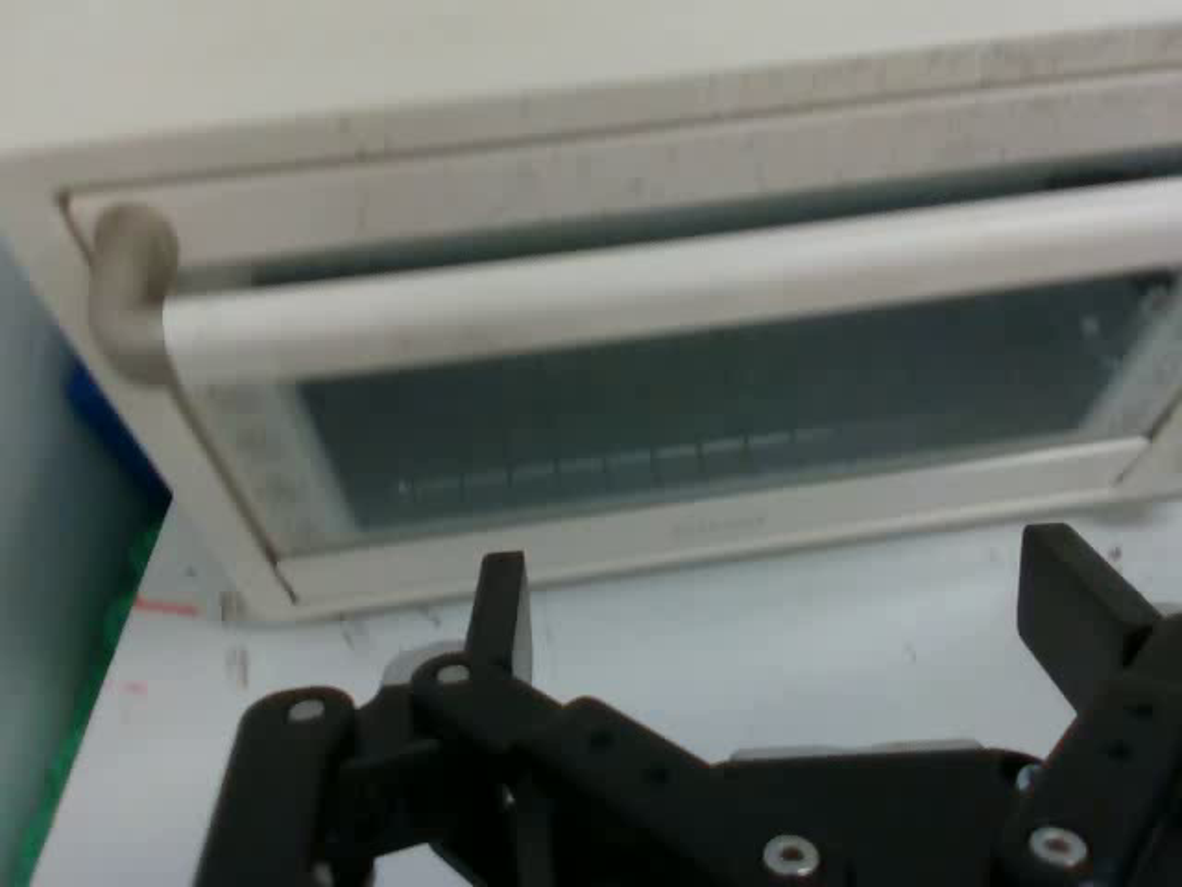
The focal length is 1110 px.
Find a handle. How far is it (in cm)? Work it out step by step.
Position in the image: (392, 322)
Edges: (672, 243), (682, 329)
Span in pixels = sqrt((682 - 672)**2 + (329 - 243)**2) = 87 px
Real span ~ 2.3 cm
Distance = focal length * real span / span in pixels = 1110 * 2.3 / 87 = 29.3 cm
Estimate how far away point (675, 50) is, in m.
0.293
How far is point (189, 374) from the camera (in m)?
0.275
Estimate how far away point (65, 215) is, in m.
0.290
